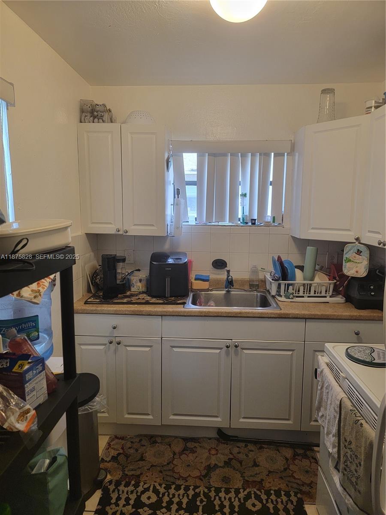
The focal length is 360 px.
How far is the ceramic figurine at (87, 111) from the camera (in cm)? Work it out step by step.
Edge pixels: (86, 100), (86, 123)
True span ≈ 15.7 cm
Span in pixels = 123 − 100 = 23 px
Depth = focal length × true span ÷ span in pixels = 360 × 15.7 ÷ 23 = 245.7 cm
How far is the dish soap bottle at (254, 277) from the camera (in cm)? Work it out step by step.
Edge pixels: (254, 265), (254, 290)
True span ≈ 19.5 cm
Span in pixels = 290 − 265 = 25 px
Depth = focal length × true span ÷ span in pixels = 360 × 19.5 ÷ 25 = 280.8 cm
